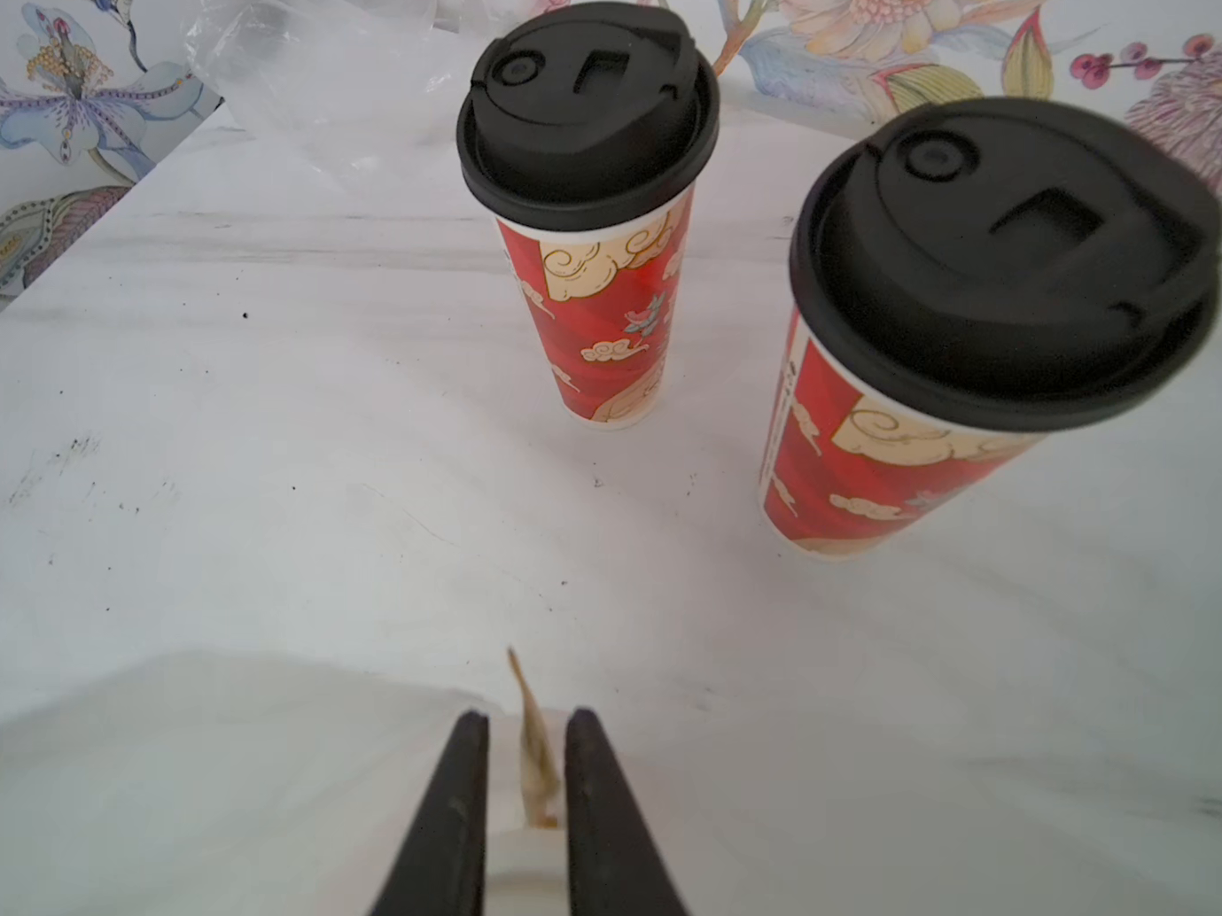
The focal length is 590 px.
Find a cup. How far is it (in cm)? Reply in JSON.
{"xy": [1006, 243], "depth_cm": 13.6}
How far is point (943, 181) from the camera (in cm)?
14.8
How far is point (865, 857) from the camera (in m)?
0.23
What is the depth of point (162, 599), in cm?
33.7
